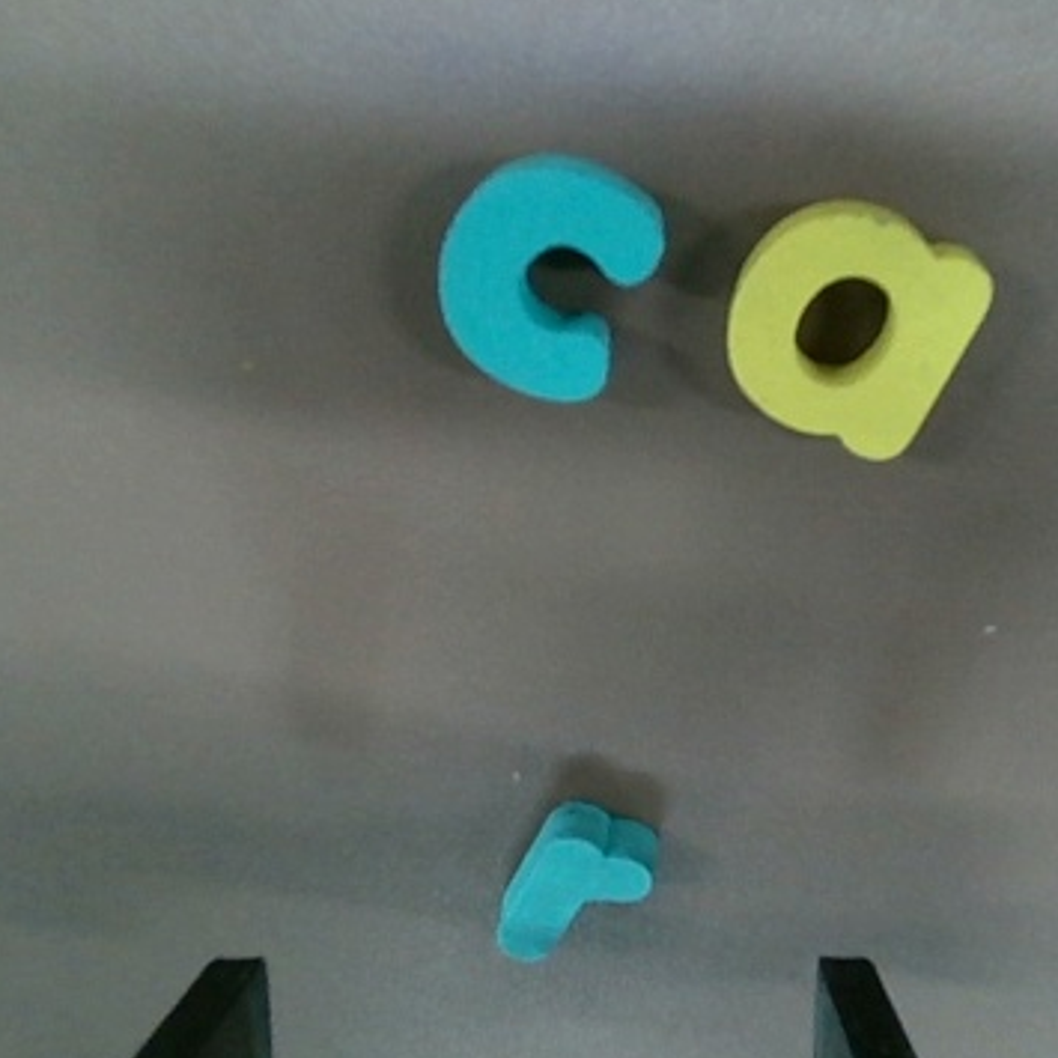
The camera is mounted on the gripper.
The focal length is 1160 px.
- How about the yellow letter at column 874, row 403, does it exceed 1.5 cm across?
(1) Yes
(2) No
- 1
